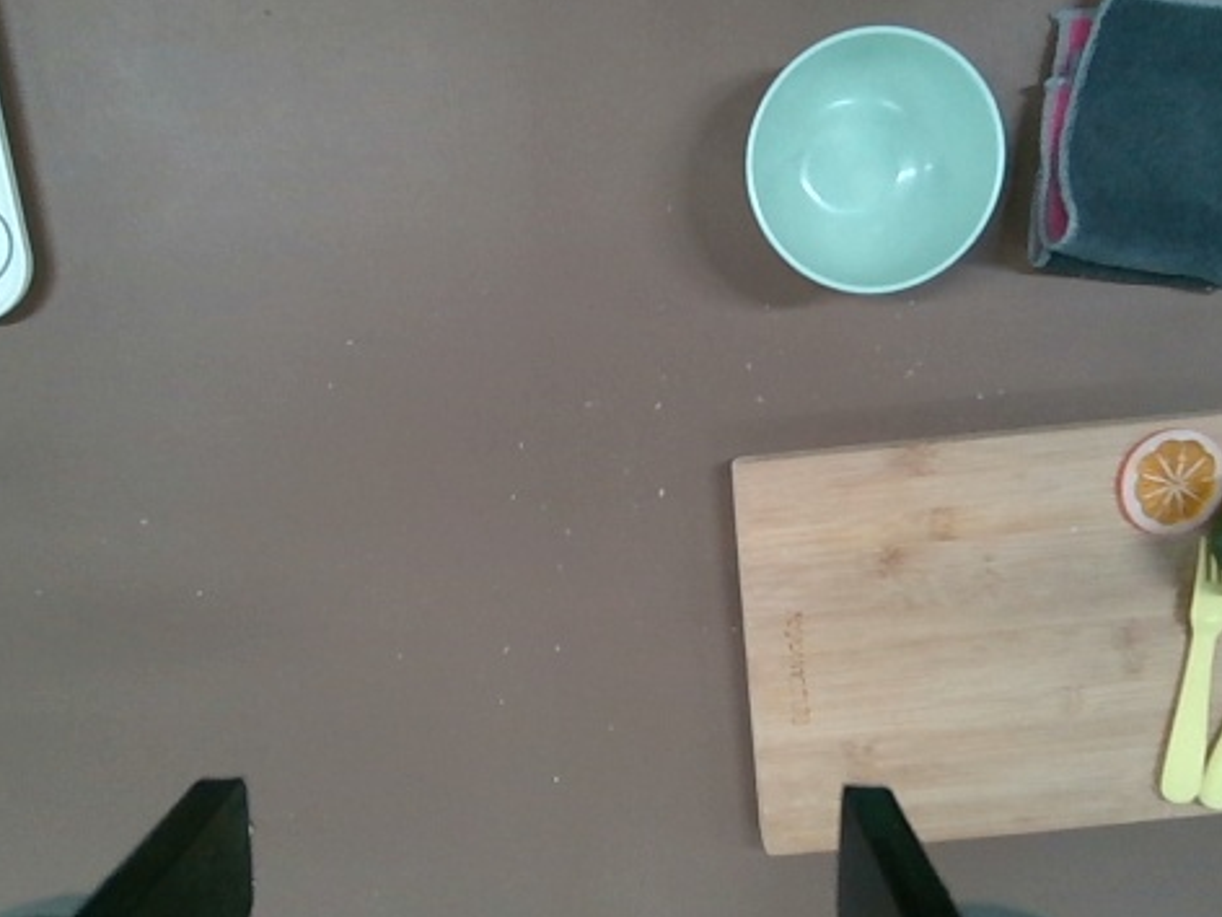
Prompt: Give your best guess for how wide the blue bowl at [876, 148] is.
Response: 11.8cm, roughly.

